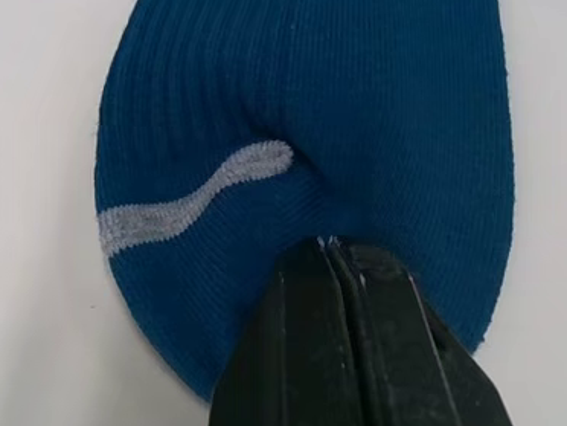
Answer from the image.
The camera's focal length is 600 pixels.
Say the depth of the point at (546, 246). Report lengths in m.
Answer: Depth: 0.102m.
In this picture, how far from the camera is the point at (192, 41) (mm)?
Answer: About 116mm from the camera.
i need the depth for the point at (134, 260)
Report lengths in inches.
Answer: About 4.0in from the camera.
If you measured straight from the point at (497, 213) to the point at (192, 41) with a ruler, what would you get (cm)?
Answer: It's about 6.5cm.
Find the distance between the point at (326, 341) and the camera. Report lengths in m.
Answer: 0.067m or so.
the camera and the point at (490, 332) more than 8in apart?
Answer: No.
